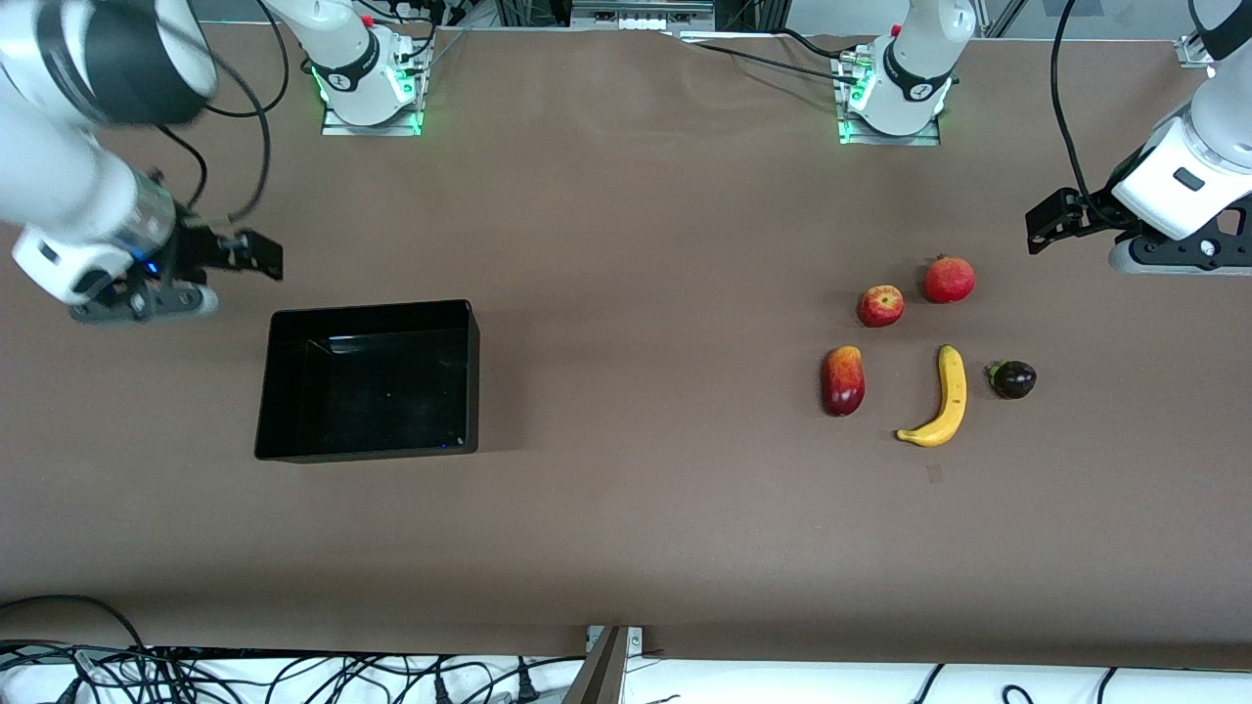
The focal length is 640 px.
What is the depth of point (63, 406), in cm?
108.1
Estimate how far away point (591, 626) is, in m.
0.968
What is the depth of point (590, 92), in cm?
127.4
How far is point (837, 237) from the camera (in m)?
1.186
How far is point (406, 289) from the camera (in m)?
1.148
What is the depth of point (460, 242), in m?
1.185
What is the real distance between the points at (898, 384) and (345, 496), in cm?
93.7
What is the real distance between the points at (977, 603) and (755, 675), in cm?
36.1
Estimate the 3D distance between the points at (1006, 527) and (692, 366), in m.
0.562
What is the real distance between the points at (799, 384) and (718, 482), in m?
0.221
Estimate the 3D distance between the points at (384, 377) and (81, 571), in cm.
53.8
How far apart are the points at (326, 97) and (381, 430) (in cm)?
69.4
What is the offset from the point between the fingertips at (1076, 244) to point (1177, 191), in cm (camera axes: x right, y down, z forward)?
-6.6, -0.7, -20.4
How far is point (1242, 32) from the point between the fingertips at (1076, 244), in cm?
28.4
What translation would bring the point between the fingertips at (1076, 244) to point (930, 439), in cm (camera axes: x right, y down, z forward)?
0.5, 25.9, 34.2
